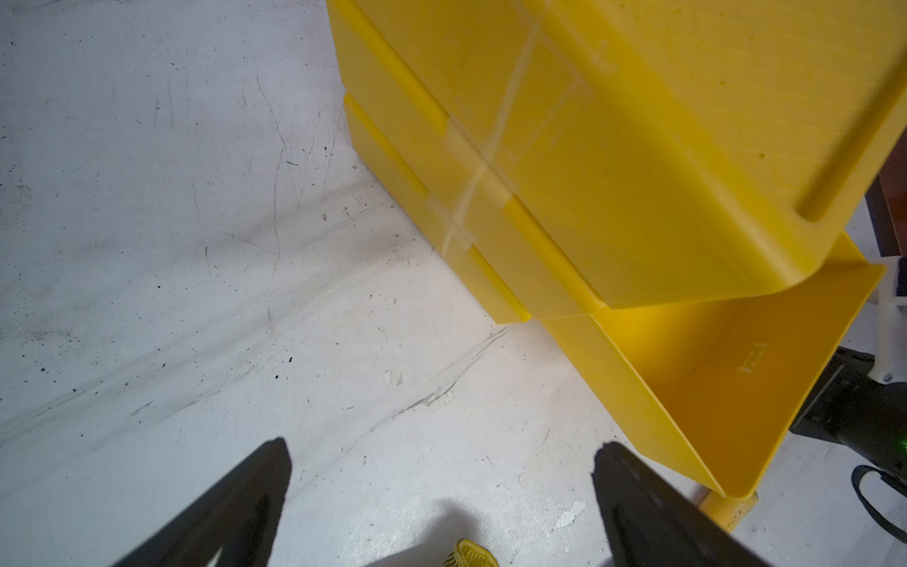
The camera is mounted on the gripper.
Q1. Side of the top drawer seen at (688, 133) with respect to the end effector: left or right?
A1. Looks like right.

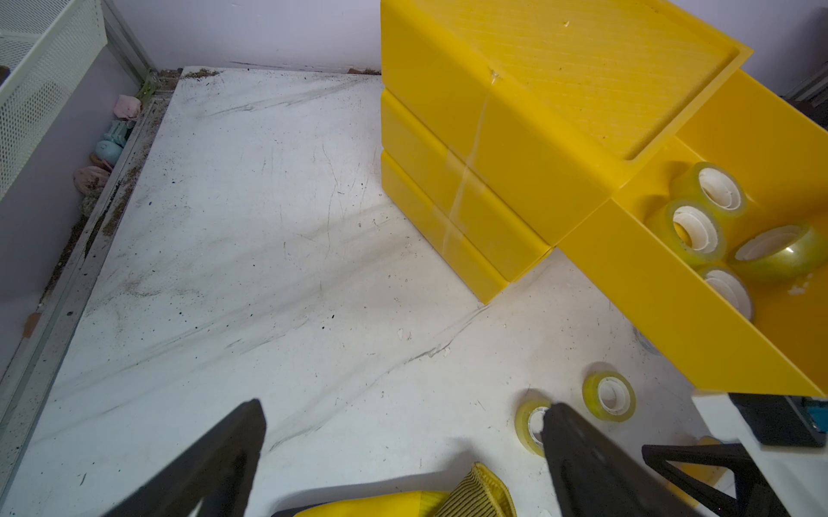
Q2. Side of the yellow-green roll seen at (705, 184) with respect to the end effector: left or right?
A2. Looks like right.

